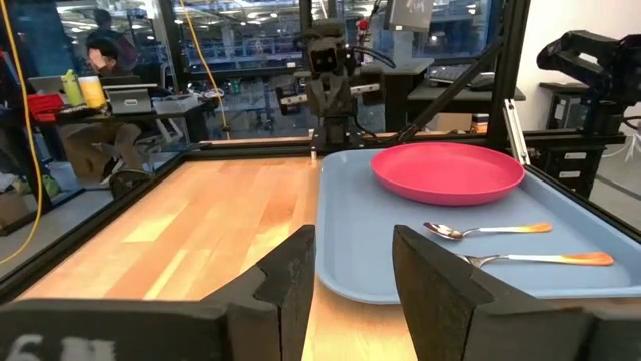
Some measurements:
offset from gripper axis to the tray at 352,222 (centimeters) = 3.0 right; 15.5 down
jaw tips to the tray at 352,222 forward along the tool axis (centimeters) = 32.3
